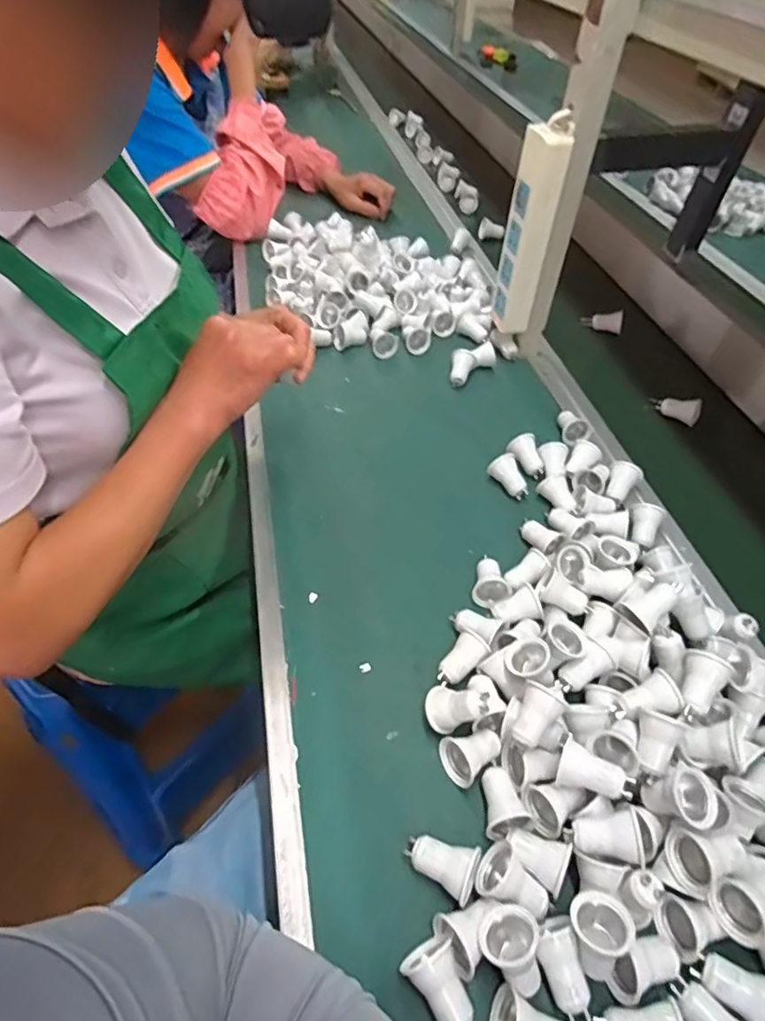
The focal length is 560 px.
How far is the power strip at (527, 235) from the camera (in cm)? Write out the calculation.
Endpoints: (555, 113), (504, 334)
Physical span ≈ 27.0 cm
Apparent span = √((555 − 504)² + (334 − 113)²) = 227 px
Distance = focal length × physical span ÷ apparent span = 560 × 27.0 ÷ 227 = 66.6 cm
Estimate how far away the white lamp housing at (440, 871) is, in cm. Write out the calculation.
Endpoints: (404, 851), (477, 869)
Physical span ≈ 4.8 cm
Apparent span = √((477 − 404)² + (869 − 851)²) = 75 px
Distance = focal length × physical span ÷ apparent span = 560 × 4.8 ÷ 75 = 35.8 cm
